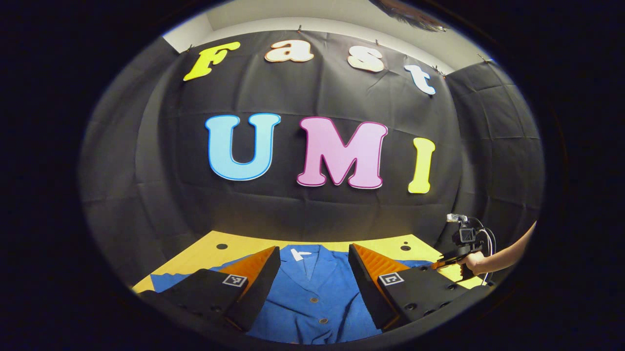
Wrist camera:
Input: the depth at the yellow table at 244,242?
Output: 597 millimeters.
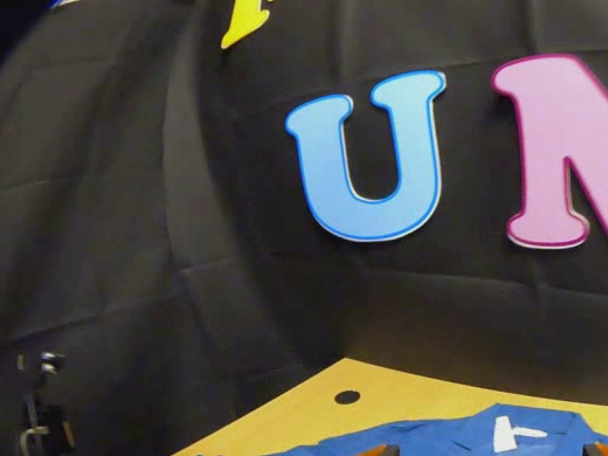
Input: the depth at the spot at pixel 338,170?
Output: 689 millimeters.
